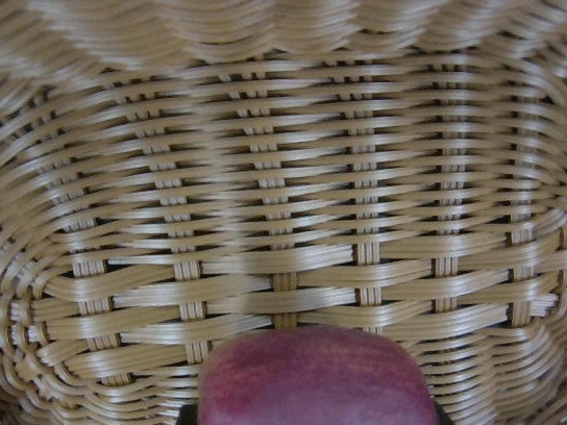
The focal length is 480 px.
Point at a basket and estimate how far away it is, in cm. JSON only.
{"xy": [174, 177], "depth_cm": 15.3}
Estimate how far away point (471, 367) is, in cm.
19.9
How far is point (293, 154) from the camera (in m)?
0.155
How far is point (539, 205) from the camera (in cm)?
17.6
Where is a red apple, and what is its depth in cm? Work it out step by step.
Position in the image: (320, 411)
Opposite edges: (199, 413), (435, 413)
Span in pixels = 435 − 199 = 236 px
Actual span ≈ 6.4 cm
Depth = focal length × actual span ÷ span in pixels = 480 × 6.4 ÷ 236 = 13.0 cm
